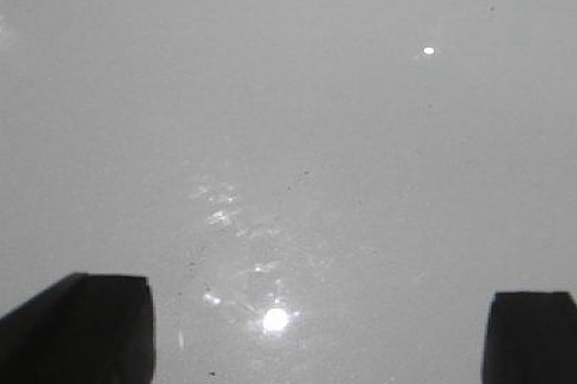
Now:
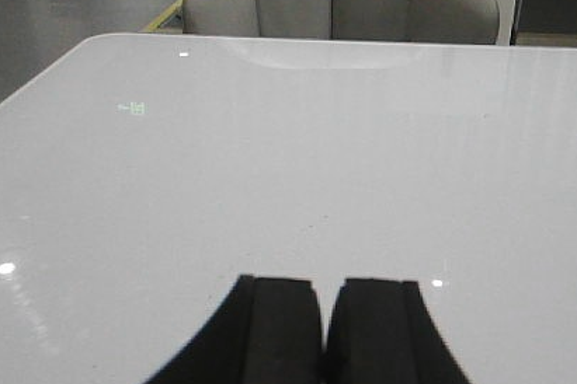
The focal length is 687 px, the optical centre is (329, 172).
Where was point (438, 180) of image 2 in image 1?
[430, 111]
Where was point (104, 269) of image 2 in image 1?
[70, 246]
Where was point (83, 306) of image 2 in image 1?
hidden
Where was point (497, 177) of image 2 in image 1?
[494, 107]
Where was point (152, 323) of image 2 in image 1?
hidden
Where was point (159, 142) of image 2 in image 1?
[122, 45]
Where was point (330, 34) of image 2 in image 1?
out of view
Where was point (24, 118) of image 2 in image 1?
out of view
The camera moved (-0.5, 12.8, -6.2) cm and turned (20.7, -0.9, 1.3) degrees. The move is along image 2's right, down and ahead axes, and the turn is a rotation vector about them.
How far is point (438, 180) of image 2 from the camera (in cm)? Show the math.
In image 1: (430, 111)
Lens distortion: small
Corrected for the turn = (430, 111) rotated by (-20.7, 0.9, -1.3) degrees = (446, 362)
Disparity in y = 362 - 180 = 182 px
Pixels from centre = 362 - 172 = 190 px
Depth = (focal length * move down - pixels from centre * move ahead) / disparity = (687 * 12.8 - 190 * (-6.2)) / 182 = (8793.6 - (-1178)) / 182 = 9971.6 / 182 = 54.8 cm
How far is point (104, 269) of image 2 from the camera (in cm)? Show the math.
In image 1: (70, 246)
Lens distortion: small
Corrected for the turn = (70, 246) rotated by (-20.7, 0.9, -1.3) degrees = (58, 525)
Disparity in y = 525 - 269 = 256 px
Pixels from centre = 525 - 172 = 353 px
Depth = (focal length * move down - pixels from centre * move ahead) / disparity = (687 * 12.8 - 353 * (-6.2)) / 256 = (8793.6 - (-2188.6)) / 256 = 10982.2 / 256 = 42.9 cm
